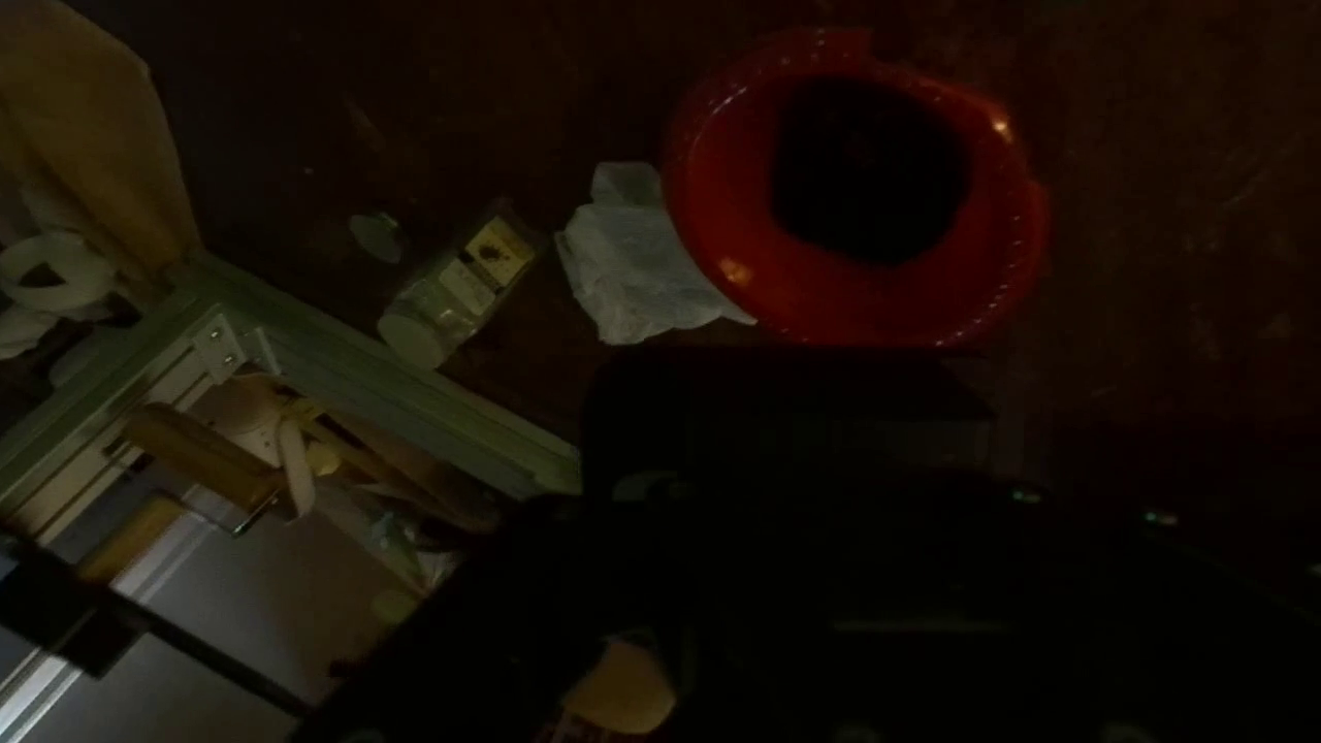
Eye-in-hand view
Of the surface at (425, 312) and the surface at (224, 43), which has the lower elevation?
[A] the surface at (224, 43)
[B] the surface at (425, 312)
A
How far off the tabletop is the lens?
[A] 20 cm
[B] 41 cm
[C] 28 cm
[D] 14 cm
C
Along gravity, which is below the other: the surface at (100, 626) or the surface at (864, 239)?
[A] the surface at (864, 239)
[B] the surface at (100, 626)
A
